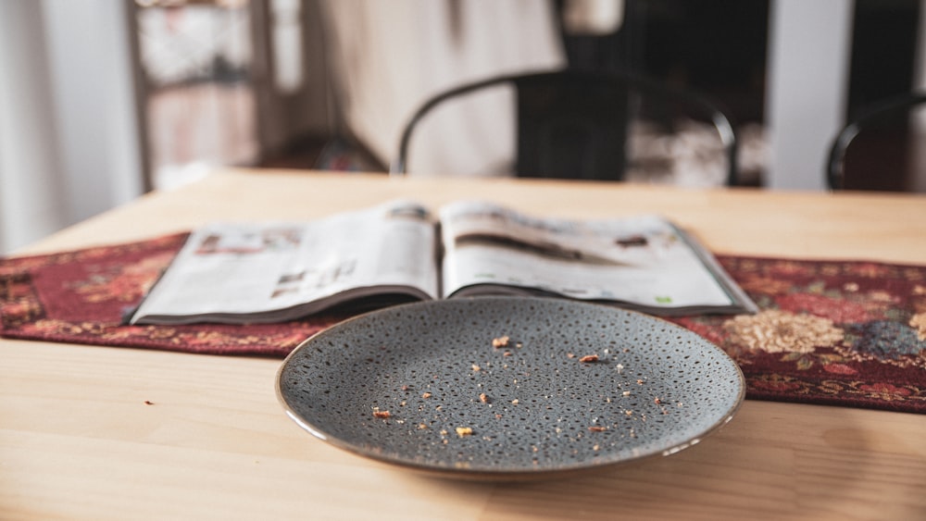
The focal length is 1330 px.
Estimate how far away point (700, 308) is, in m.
0.949
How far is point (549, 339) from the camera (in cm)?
88.7
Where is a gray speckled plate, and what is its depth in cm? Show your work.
Position in the image: (510, 386)
Edges: (277, 386), (744, 386)
Span in pixels = 744 - 277 = 467 px
True span ≈ 28.6 cm
Distance from the camera = focal length · true span / span in pixels = 1330 · 28.6 / 467 = 81.5 cm
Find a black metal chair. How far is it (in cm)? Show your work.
Position in the image: (584, 122)
Edges: (409, 122), (732, 125)
Span in pixels = √((732 - 409)² + (125 - 122)²) = 323 px
True span ≈ 36.5 cm
Distance from the camera = focal length · true span / span in pixels = 1330 · 36.5 / 323 = 150.3 cm
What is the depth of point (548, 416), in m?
0.790
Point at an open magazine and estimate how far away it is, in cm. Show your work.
Position in the image: (435, 266)
Edges: (162, 275), (713, 261)
Span in pixels = √((713 - 162)² + (275 - 261)²) = 551 px
True span ≈ 42.4 cm
Distance from the camera = focal length · true span / span in pixels = 1330 · 42.4 / 551 = 102.3 cm
